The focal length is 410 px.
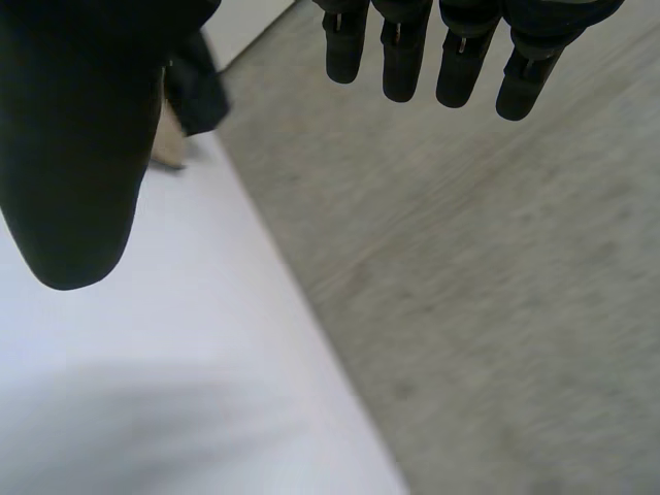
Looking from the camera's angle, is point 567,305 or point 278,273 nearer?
point 567,305

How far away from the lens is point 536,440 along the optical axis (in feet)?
1.65

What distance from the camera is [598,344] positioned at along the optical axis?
50.1cm

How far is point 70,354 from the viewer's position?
26.0cm

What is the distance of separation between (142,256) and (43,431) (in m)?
0.19

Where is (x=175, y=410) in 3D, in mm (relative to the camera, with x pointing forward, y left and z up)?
(301, 112, -124)

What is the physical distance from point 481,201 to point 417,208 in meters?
0.10

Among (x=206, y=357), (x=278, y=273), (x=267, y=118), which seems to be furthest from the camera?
(x=267, y=118)

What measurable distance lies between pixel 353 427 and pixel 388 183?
0.38m

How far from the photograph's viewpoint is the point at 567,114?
0.58m

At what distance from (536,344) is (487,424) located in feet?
0.40

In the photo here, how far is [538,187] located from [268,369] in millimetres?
448

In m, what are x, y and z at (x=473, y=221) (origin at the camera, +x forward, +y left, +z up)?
(0.607, -0.220, 0.034)

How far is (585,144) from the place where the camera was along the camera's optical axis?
56.5 cm

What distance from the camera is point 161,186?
1.691 feet

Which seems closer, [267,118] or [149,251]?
[149,251]

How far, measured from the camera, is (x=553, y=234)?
555 mm

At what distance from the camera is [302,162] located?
2.536 feet

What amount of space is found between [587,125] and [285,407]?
554 mm

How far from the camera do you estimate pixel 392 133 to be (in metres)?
0.70

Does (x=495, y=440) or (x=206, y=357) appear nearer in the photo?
(x=206, y=357)

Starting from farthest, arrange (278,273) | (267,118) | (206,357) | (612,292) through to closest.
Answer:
1. (267,118)
2. (278,273)
3. (612,292)
4. (206,357)

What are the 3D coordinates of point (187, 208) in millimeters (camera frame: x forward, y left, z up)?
(539, 185, 47)
